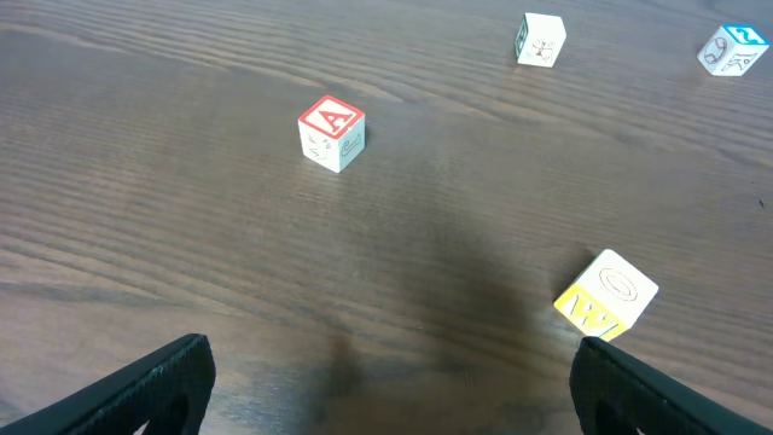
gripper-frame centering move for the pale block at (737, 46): right 285 mm; up 58 mm
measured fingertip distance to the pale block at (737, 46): 403 mm
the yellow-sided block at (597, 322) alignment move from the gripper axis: right 102 mm; down 57 mm
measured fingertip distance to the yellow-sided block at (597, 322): 140 mm
